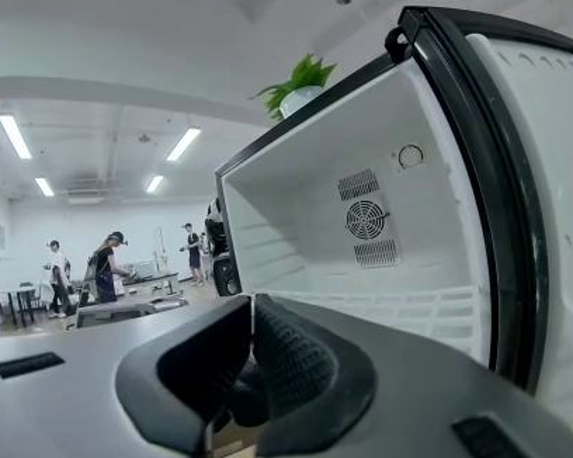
[request] Does pixel (58, 231) appear deeper in the image than pixel (167, 305)? (Y/N)
[reply] Y
[request] Is the gap between the camera and pixel (299, 103) smaller than 60 centimeters? (Y/N)
[reply] Y
[request] Now determine: pixel (86, 51) or pixel (290, 92), which is farther from the camera?
[reply] pixel (86, 51)
[request] Which is the more distant of pixel (195, 79) and pixel (340, 138)?
[reply] pixel (195, 79)
[request] Work out how far pixel (167, 305) is from pixel (58, 231).
[reply] 531.0 centimeters
